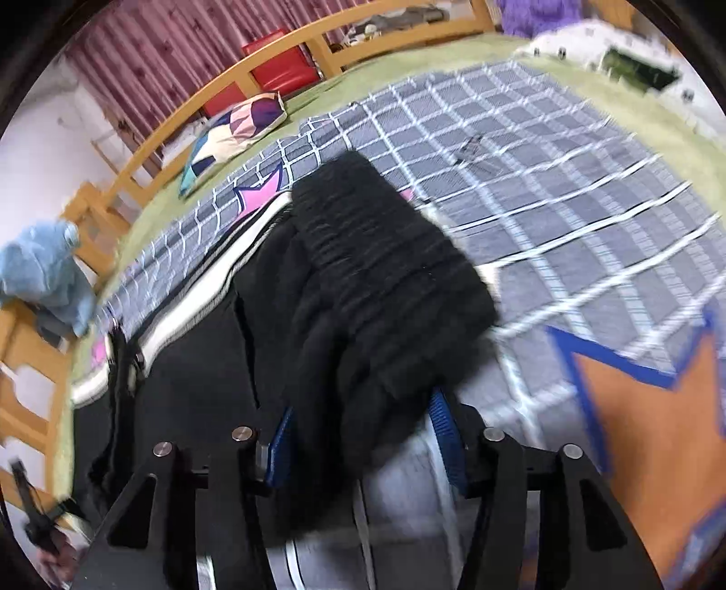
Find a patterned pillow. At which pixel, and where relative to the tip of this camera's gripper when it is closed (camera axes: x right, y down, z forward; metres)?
[236, 127], offset (-0.346, -0.515, 0.433)

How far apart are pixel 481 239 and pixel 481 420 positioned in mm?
116

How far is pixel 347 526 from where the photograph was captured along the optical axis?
0.101 m

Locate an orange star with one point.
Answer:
(644, 408)

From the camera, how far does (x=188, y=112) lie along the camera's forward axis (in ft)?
2.168

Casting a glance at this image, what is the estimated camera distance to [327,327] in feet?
0.379

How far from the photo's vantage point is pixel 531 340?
115 millimetres

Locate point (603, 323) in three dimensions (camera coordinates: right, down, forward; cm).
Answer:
(11.5, 0.7, 10.2)

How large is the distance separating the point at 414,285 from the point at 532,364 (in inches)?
2.56

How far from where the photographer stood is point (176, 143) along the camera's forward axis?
1.396 m

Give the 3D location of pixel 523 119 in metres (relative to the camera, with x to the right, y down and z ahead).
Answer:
(0.161, -0.197, 0.208)

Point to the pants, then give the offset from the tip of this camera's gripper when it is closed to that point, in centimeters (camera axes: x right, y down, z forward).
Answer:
(376, 282), offset (0.2, -4.8, -1.5)

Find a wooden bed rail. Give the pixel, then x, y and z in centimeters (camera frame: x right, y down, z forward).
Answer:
(190, 104), at (-63.1, -72.9, 64.1)

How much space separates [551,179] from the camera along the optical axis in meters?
0.163

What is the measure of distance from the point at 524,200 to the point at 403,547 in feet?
0.704

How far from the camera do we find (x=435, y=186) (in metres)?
0.205

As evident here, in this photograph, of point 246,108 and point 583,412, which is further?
point 246,108

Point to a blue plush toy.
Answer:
[40,277]

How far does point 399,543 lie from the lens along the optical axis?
0.292 ft

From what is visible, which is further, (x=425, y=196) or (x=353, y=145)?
(x=353, y=145)

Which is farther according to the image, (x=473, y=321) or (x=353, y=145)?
(x=353, y=145)

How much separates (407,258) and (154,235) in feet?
2.625
